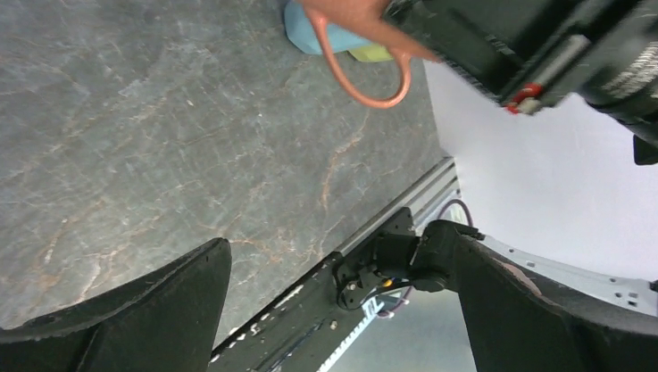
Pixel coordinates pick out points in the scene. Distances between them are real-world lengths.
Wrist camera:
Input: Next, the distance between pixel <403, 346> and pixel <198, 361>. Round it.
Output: 58 centimetres
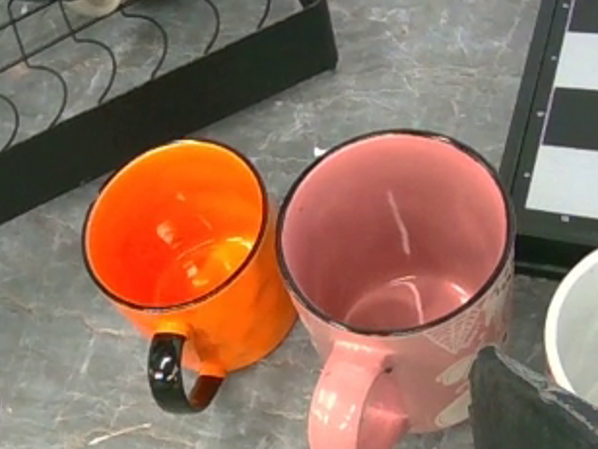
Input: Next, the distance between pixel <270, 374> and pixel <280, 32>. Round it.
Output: 18 centimetres
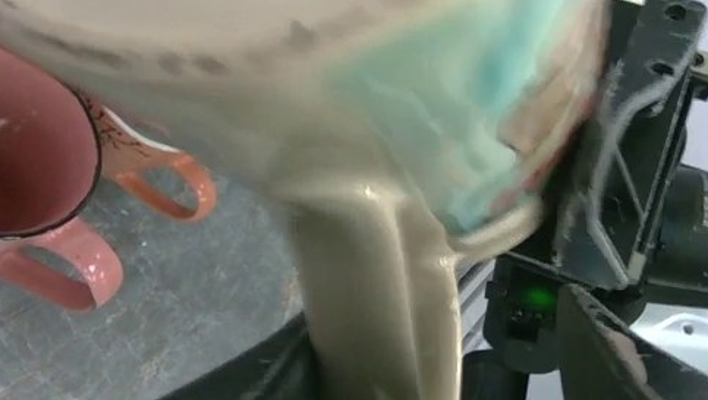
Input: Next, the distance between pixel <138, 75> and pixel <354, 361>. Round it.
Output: 6 centimetres
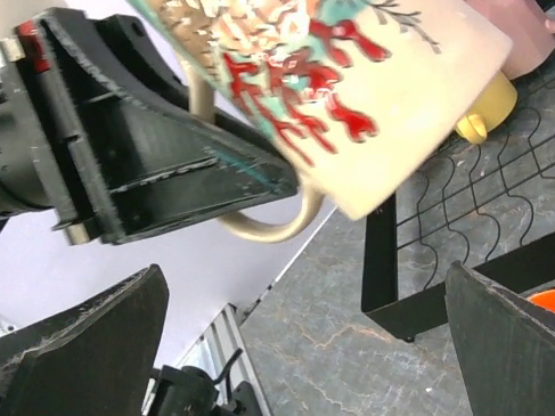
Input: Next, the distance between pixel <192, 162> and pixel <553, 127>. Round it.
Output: 41 centimetres
